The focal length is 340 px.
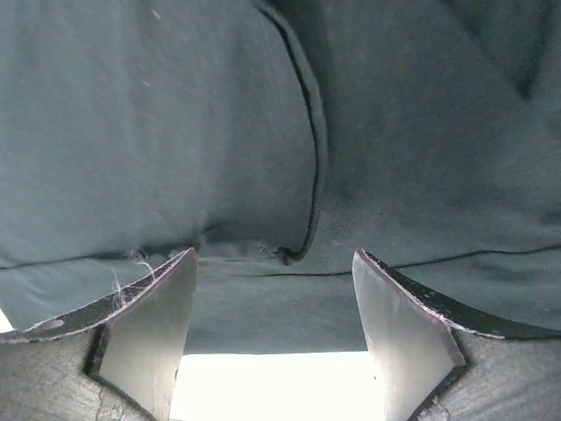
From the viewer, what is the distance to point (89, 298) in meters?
0.352

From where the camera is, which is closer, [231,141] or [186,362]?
[231,141]

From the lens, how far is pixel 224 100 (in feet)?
0.606

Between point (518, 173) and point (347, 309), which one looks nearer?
point (518, 173)

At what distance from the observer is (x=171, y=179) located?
0.227 metres

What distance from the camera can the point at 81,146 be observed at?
0.259 metres

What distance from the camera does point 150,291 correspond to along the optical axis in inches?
3.81

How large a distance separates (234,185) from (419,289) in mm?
132

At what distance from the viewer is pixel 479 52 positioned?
125 mm

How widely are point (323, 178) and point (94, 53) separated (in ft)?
0.554

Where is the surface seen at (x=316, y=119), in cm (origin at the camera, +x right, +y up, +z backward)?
(1.8, 4.4, -16.5)

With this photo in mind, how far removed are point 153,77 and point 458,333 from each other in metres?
0.202

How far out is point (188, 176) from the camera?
22.0 cm

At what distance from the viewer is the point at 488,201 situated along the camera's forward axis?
0.470ft

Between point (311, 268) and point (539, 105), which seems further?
point (311, 268)

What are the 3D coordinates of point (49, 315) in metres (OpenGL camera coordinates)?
(-0.285, -0.129, -0.421)

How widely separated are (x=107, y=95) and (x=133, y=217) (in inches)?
3.51
